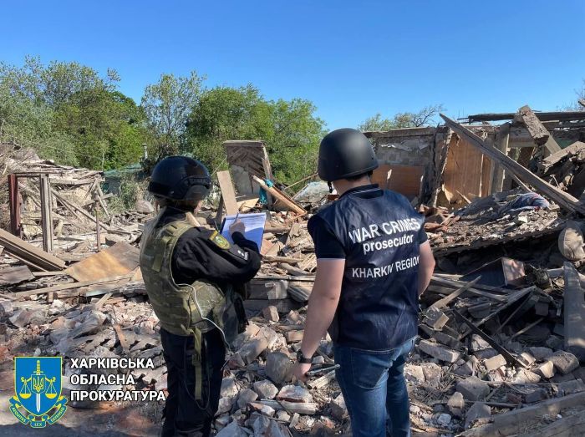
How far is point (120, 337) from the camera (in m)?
4.318
